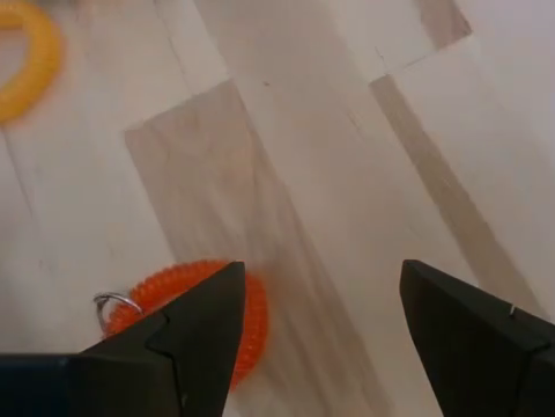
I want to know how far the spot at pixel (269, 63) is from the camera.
About 14.2cm
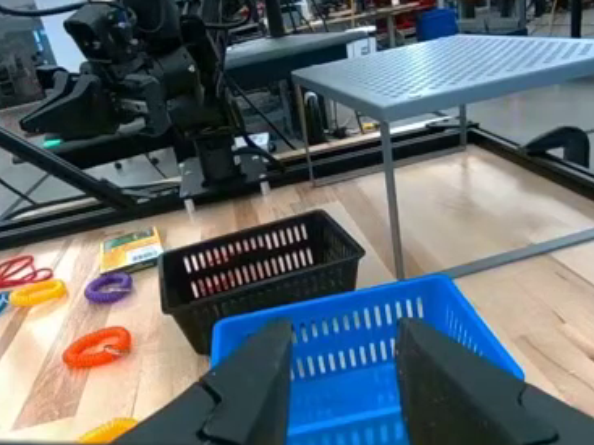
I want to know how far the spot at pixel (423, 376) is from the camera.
About 8.6cm
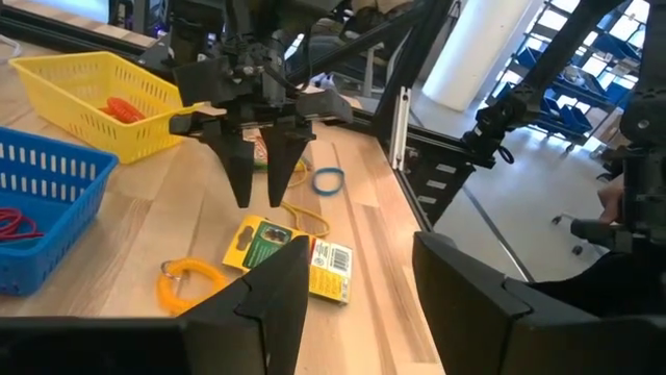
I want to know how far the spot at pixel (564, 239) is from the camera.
About 249.9cm
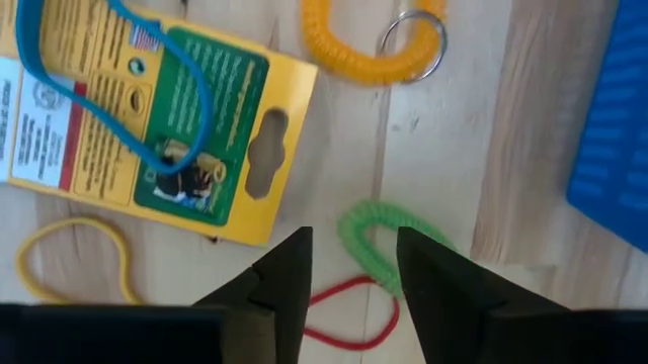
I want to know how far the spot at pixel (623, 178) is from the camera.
About 11.1cm
